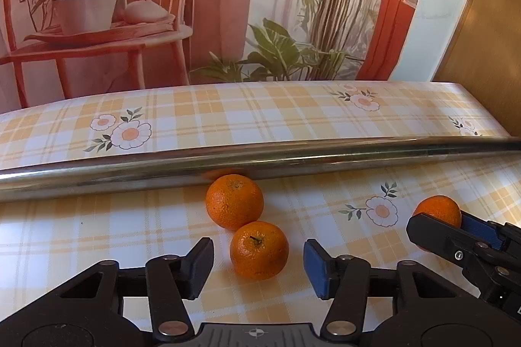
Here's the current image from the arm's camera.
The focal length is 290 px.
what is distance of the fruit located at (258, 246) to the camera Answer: approximately 15.5 cm
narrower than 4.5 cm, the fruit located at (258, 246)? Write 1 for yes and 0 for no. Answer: 1
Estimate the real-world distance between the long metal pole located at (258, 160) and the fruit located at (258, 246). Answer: approximately 6.8 cm
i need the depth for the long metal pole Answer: approximately 20.1 cm
